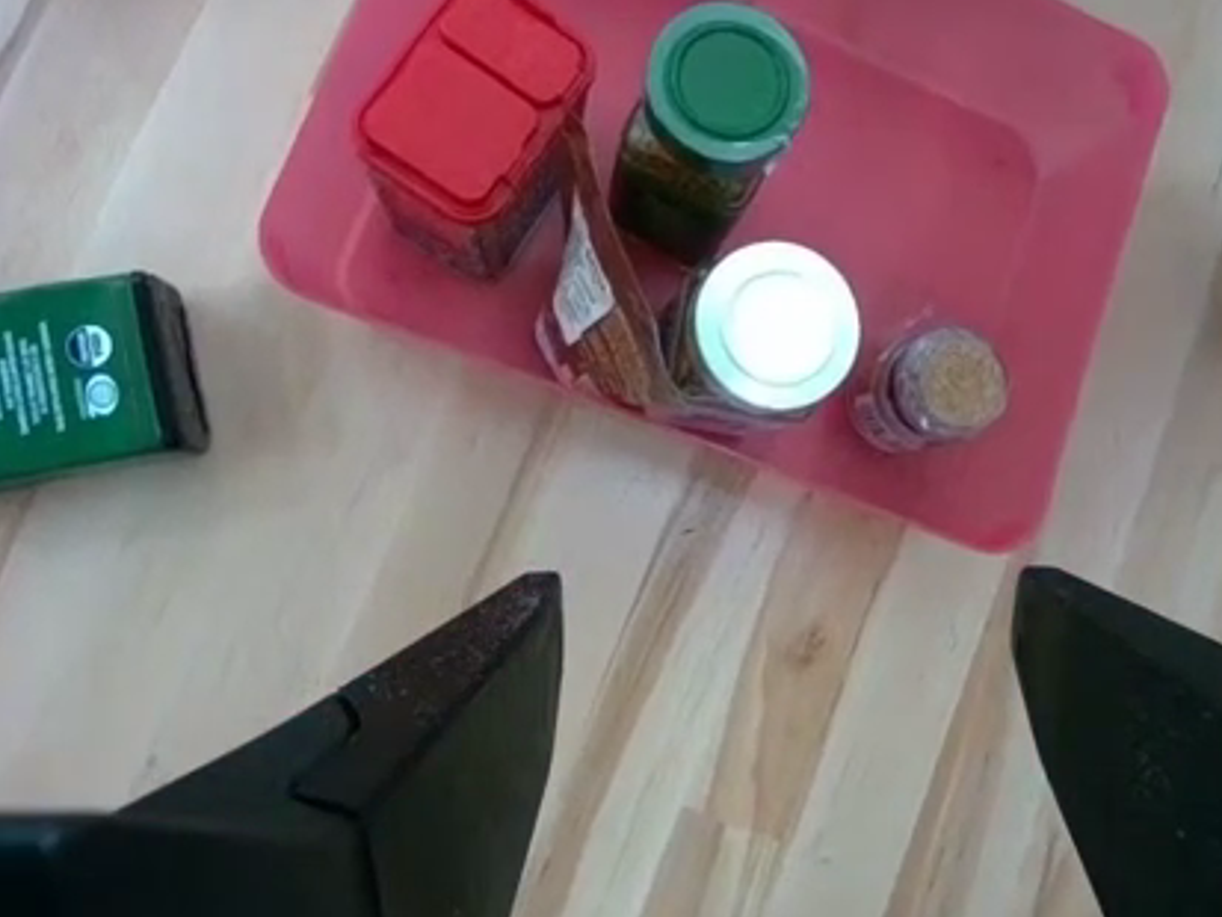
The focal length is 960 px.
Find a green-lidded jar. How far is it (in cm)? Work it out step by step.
Position in the image: (714, 122)
Endpoints: (644, 98), (774, 162)
Span in the image = √((774 - 644)² + (162 - 98)²) = 145 px
Real span ≈ 3.8 cm
Depth = focal length · real span / span in the image = 960 · 3.8 / 145 = 25.2 cm
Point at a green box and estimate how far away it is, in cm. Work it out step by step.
Position in the image: (31, 386)
Endpoints: (12, 290), (48, 479)
Span in the image = √((48 - 12)² + (479 - 290)²) = 192 px
Real span ≈ 5.8 cm
Depth = focal length · real span / span in the image = 960 · 5.8 / 192 = 29.0 cm
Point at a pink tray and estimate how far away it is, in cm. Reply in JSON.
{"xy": [957, 178], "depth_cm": 38.0}
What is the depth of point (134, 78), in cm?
32.6
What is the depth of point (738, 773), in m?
0.350
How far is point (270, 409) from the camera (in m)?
0.327
